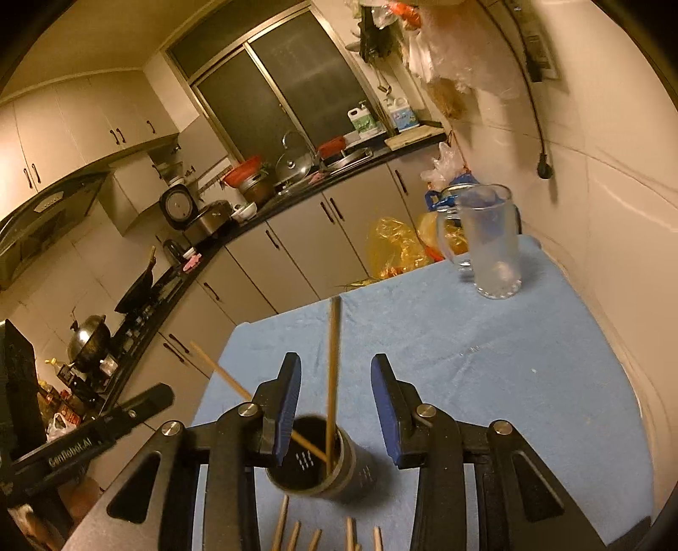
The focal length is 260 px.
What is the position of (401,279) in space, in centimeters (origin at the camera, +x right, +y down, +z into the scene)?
(12.4, -2.5, 47.2)

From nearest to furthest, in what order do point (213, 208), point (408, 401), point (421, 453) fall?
point (421, 453), point (408, 401), point (213, 208)

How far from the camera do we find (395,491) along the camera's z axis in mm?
210

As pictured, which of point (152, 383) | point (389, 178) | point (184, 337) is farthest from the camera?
point (389, 178)

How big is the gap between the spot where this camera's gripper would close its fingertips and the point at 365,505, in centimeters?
20.8

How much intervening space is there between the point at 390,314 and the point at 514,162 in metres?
0.55

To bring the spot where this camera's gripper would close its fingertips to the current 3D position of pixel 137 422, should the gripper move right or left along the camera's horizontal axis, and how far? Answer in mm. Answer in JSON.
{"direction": "left", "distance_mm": 132}

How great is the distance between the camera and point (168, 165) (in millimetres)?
1537

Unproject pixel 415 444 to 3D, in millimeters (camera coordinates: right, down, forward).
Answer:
(24, 45, 66)

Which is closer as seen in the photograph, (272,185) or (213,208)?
(213,208)

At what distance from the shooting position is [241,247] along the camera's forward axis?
60.04 inches

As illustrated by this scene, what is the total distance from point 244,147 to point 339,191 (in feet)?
3.36

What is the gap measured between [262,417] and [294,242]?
4.748ft

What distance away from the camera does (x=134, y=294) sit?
1052 mm

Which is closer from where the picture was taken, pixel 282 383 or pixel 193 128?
pixel 282 383

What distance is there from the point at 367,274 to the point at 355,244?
223 millimetres

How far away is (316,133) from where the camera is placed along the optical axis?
161.0 centimetres

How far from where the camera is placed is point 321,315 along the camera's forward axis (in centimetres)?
50.7

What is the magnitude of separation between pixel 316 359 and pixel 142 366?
875 mm

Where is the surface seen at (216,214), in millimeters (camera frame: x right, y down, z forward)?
(-730, -492, 1452)

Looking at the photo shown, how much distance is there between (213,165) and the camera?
1.69 meters

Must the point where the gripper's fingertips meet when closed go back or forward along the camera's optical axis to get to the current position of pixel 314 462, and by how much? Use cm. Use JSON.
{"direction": "forward", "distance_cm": 11.5}

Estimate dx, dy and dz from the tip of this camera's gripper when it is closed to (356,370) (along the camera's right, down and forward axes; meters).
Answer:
(0.031, 0.075, 0.237)

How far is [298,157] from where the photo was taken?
5.637 ft

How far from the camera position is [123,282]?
124.4cm

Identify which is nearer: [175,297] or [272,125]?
[175,297]

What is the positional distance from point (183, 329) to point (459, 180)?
1.38 meters
